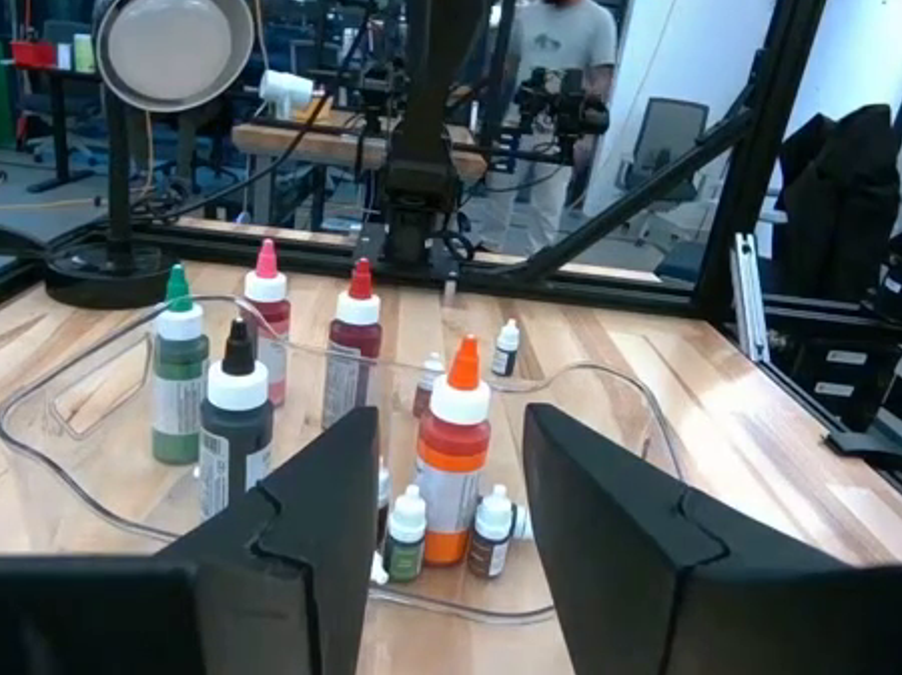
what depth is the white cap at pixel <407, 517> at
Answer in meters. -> The depth is 0.316 meters.
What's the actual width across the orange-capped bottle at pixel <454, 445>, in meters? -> About 0.034 meters across.
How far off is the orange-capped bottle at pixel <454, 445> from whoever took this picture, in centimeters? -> 31.2 centimeters, roughly.
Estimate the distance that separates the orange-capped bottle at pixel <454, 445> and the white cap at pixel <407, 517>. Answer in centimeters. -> Straight line: 4.2 centimeters.
